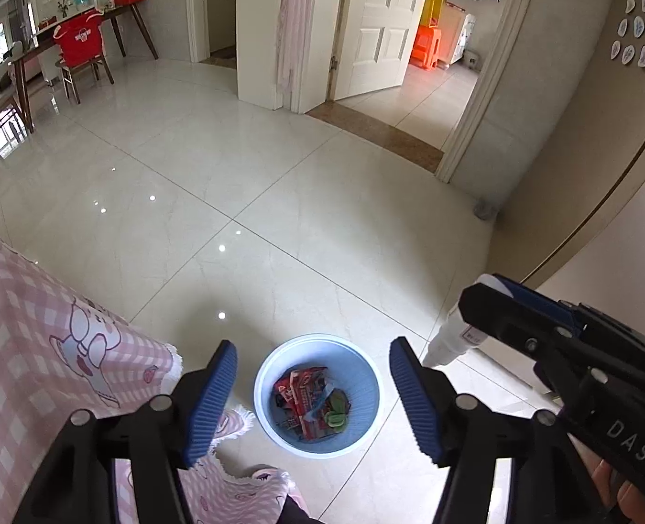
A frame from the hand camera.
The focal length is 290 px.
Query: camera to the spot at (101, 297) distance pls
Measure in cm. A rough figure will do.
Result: 78 centimeters
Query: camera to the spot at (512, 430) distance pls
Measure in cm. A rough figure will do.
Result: 6 centimeters
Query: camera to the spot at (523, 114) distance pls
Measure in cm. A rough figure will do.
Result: 84 centimeters
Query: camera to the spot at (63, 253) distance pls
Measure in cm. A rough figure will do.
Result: 83 centimeters
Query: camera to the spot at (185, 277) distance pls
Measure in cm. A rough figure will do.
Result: 87 centimeters
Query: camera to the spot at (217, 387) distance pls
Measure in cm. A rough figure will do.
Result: 9 centimeters
